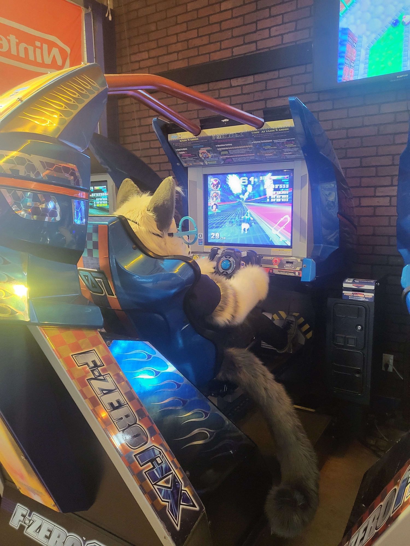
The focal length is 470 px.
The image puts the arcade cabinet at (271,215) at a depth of 2.8 m.
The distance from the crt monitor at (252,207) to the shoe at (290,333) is 0.8 m.
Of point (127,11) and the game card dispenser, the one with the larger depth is point (127,11).
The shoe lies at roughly 2.8 m from the camera.
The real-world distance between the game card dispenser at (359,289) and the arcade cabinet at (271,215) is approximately 0.7 m.
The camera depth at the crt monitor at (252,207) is 2.8 m.
